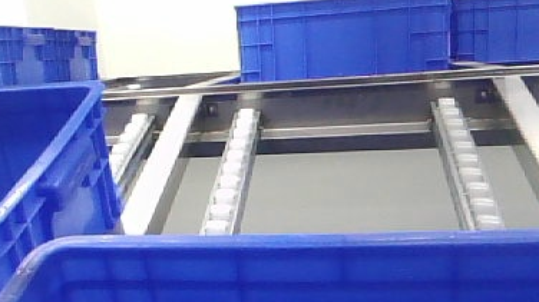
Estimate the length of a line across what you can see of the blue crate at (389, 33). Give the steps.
True size ~ 39.6 cm
Opposite edges: (240, 43), (447, 28)
Size in pixels = sqrt((447 - 240)**2 + (43 - 28)**2) = 208 px
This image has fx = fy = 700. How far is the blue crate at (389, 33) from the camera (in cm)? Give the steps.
Depth = focal length * true size / size in pixels = 700 * 39.6 / 208 = 133.3 cm
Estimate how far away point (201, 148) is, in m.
1.08
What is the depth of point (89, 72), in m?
1.91
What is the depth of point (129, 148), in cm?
101.1
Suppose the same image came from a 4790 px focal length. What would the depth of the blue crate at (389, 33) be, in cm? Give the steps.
Depth = focal length * true size / size in pixels = 4790 * 39.6 / 208 = 911.9 cm
